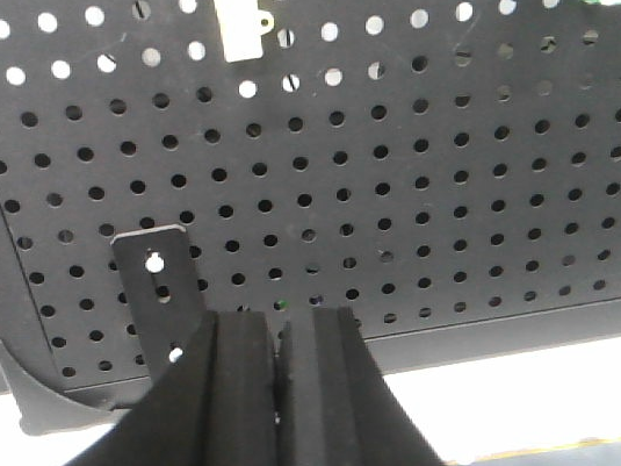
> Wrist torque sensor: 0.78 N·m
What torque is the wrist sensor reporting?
The wrist torque sensor reports 0.78 N·m.
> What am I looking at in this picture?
A dark grey board full of round holes stands on a bright white surface, with a small plate attached to its front, a yellow piece near the top, and dark gripper fingers in the foreground.
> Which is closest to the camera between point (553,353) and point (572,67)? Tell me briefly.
Point (572,67) is nearer the lens.
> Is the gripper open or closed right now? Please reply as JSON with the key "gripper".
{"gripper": "closed"}
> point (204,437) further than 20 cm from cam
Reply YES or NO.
NO
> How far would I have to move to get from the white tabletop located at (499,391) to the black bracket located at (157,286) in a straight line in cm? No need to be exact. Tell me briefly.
Straight line: 16 cm.
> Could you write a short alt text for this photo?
A dark perforated panel stands on a white surface, seen from a gripper's camera.
